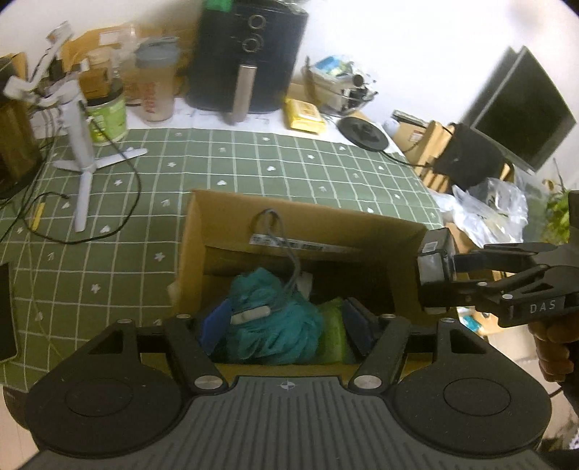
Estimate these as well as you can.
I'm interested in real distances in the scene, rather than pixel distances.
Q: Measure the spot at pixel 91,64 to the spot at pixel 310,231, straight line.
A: distance from the spot at pixel 91,64 to the spot at pixel 310,231 is roughly 49.7 cm
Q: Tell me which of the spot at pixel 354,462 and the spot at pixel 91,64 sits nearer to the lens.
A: Of the spot at pixel 354,462 and the spot at pixel 91,64, the one in front from the camera's view is the spot at pixel 354,462.
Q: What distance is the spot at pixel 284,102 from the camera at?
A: From the lens, the spot at pixel 284,102 is about 64.0 cm away.
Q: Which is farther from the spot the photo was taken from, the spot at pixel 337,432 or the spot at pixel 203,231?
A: In terms of distance to the camera, between the spot at pixel 337,432 and the spot at pixel 203,231 the larger belongs to the spot at pixel 203,231.
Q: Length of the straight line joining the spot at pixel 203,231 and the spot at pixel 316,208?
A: The real-world distance between the spot at pixel 203,231 and the spot at pixel 316,208 is approximately 11.6 cm.
